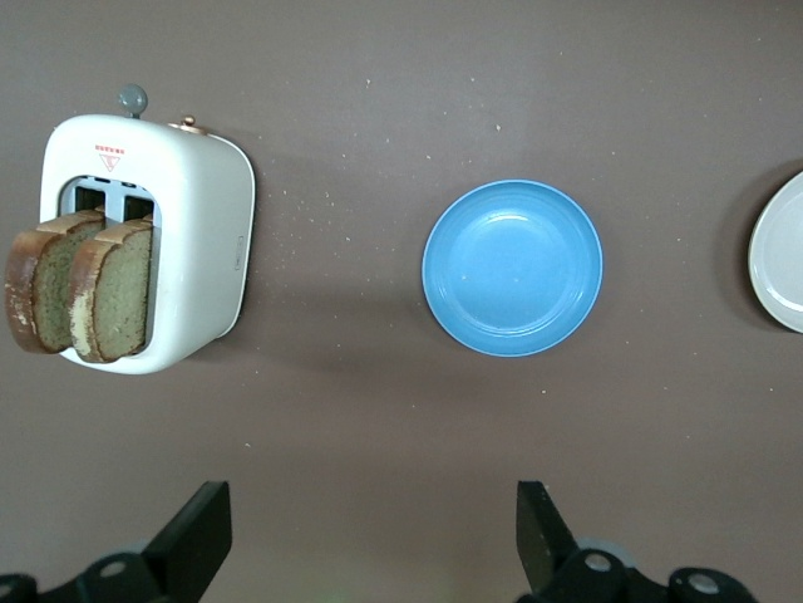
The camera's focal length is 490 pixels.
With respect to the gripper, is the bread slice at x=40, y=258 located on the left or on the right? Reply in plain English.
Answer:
It's left for the bread slice at x=40, y=258.
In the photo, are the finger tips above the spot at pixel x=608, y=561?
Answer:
Yes.
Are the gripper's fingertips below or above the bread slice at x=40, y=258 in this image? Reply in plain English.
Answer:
The gripper's fingertips appear below the bread slice at x=40, y=258 in the image.
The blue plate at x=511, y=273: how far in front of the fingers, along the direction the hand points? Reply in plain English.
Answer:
399 millimeters along the approach axis.
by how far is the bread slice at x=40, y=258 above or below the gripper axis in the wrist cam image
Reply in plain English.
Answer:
Target offset 81 millimeters up.
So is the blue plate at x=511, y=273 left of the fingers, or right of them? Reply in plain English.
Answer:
I'm going with right.
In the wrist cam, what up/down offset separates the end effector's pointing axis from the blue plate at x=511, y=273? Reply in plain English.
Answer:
The blue plate at x=511, y=273 is 66 millimeters up.
